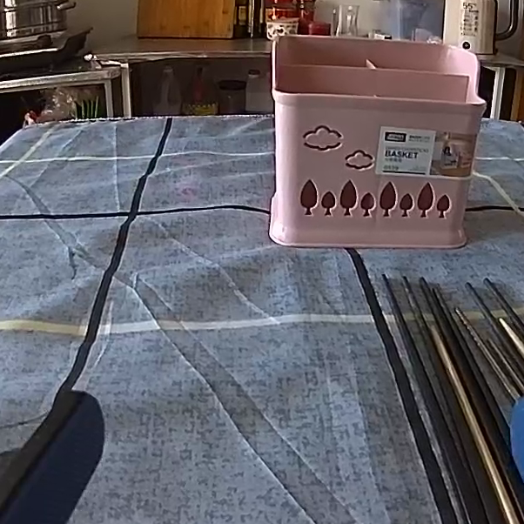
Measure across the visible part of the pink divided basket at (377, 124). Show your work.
Real size: about 13.8 cm
Edge pixels: (275, 140), (474, 145)
Size in pixels = sqrt((474 - 275)^2 + (145 - 140)^2) = 199 px
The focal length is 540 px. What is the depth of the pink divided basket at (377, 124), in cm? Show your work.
Distance = focal length * real size / size in pixels = 540 * 13.8 / 199 = 37.4 cm
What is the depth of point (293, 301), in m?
0.31
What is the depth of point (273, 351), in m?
0.27
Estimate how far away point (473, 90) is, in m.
0.37
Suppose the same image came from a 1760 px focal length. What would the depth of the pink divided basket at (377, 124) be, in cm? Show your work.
Distance = focal length * real size / size in pixels = 1760 * 13.8 / 199 = 122.1 cm
